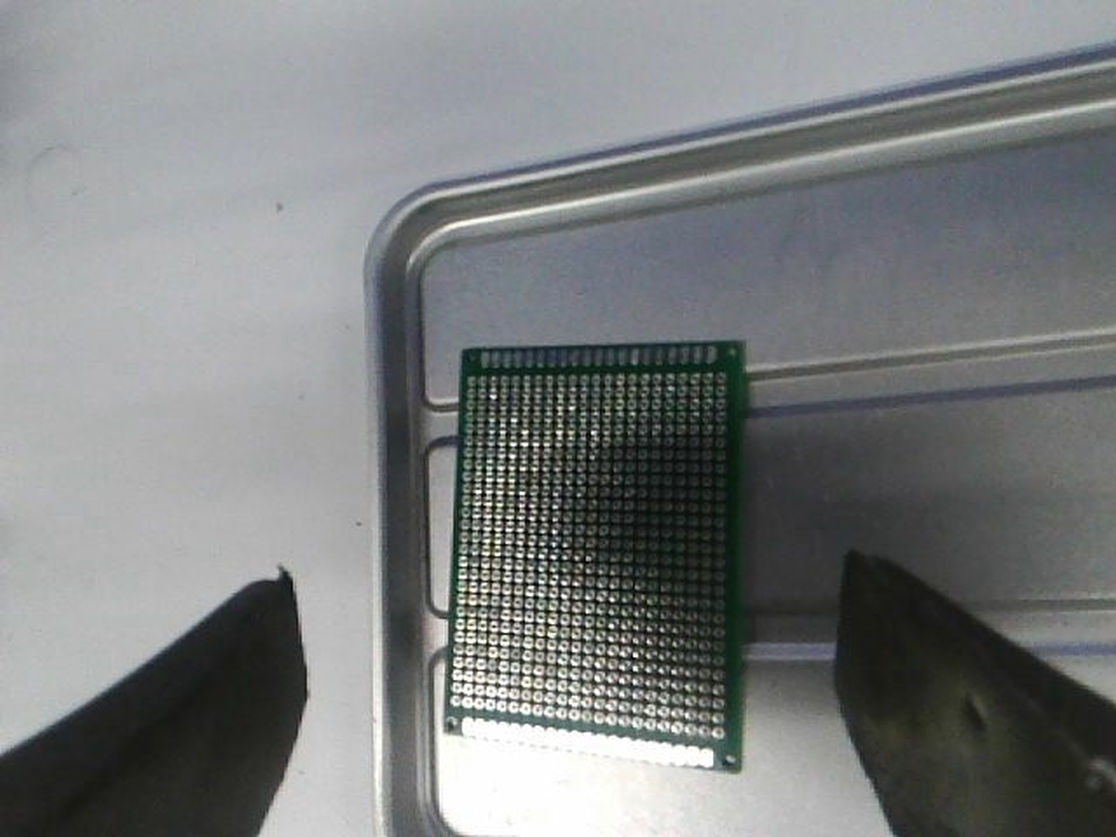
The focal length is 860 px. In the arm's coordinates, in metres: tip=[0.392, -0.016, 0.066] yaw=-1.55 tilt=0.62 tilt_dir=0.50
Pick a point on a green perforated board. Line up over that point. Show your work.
Green perforated board: pixel (598, 553)
Going straight down, the gripper lands at: (661, 608)
Gap right in the image ≈ -0.012 m
Gap up in the image ≈ 0.011 m
Image right, in the arm's axes = (cos(yaw), sin(yaw)) = (cos(-1.55), sin(-1.55)) = (0.021, -1.000)
Image up, in the arm's axes = (-sin(yaw), cos(yaw)) = (1.000, 0.021)
Move = gap right × image right + gap up × image up = -0.012 × (0.021, -1.000) + 0.011 × (1.000, 0.021) = (0.011, 0.012) m
Goal = tip + move = (0.392, -0.016) + (0.011, 0.012) = (0.403, -0.004) m
Distance to move = √(0.011² + 0.012²) = 0.016 m
Already lined up (within 0.02 m)? 0.016 < 0.02, so yes
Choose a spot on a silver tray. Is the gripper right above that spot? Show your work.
Silver tray: pixel (393, 523)
Going straight down, the gripper lands at: (661, 608)
Gap right in the image ≈ -0.058 m
Gap up in the image ≈ 0.018 m
Image right, in the arm's axes = (cos(yaw), sin(yaw)) = (cos(-1.55), sin(-1.55)) = (0.021, -1.000)
Image up, in the arm's axes = (-sin(yaw), cos(yaw)) = (1.000, 0.021)
Move = gap right × image right + gap up × image up = -0.058 × (0.021, -1.000) + 0.018 × (1.000, 0.021) = (0.017, 0.058) m
Goal = tip + move = (0.392, -0.016) + (0.017, 0.058) = (0.409, 0.042) m
Distance to move = √(0.017² + 0.058²) = 0.060 m
Lined up (within 0.02 m)? 0.060 ≥ 0.02, so no
